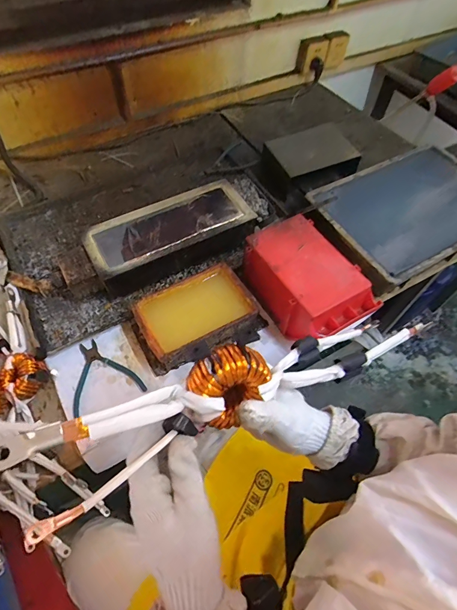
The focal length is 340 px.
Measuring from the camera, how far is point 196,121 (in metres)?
1.080

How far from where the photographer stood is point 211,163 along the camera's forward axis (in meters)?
0.945

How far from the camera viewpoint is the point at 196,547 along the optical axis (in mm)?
258

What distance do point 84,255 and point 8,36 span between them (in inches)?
22.44

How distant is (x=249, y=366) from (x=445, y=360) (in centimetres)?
169.7

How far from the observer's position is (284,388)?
348mm

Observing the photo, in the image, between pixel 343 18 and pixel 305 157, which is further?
pixel 343 18

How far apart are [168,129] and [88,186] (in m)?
0.328

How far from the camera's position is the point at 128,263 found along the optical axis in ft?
2.116

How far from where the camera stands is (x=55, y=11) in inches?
30.82

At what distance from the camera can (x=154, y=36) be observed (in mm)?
891

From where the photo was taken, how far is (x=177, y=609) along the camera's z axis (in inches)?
9.86

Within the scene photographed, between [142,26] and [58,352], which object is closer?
[58,352]

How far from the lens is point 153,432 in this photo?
0.298m

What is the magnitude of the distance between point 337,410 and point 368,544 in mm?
140

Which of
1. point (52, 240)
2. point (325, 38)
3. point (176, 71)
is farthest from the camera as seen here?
point (325, 38)

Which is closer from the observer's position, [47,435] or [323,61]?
[47,435]

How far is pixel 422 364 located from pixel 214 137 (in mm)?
1354

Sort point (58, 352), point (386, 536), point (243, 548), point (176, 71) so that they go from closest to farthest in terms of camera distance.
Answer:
point (386, 536), point (243, 548), point (58, 352), point (176, 71)

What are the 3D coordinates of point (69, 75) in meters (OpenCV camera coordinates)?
(-0.406, -0.586, 0.876)

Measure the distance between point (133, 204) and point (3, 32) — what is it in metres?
0.456

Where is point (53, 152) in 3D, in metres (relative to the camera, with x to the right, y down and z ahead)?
(-0.488, -0.425, 0.957)

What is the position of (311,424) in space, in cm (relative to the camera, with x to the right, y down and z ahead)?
(8.4, 12.0, 34.5)
